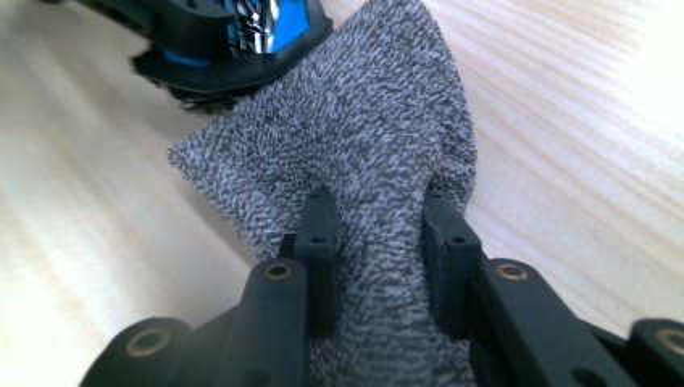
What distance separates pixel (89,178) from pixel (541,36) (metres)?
Roughly 0.197 metres.
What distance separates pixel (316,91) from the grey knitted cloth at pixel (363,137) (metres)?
Roughly 0.019 metres.
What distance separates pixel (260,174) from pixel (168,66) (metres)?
Roughly 0.062 metres.
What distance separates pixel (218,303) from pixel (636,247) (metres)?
Roughly 0.141 metres.
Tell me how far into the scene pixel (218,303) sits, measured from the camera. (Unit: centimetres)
Roughly 11.8 centimetres.
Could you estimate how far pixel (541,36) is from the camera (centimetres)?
Roughly 15.0 centimetres.
